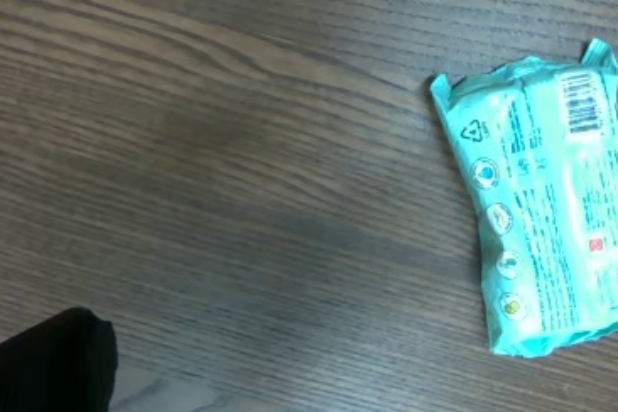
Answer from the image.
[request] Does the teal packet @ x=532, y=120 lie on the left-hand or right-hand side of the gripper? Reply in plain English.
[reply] My answer: right.
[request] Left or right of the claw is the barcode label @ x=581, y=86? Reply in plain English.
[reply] right
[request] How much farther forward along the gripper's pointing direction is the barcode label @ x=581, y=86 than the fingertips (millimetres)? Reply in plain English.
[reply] 142 millimetres along the approach axis.
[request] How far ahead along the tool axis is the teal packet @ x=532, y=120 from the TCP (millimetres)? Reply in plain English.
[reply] 135 millimetres.
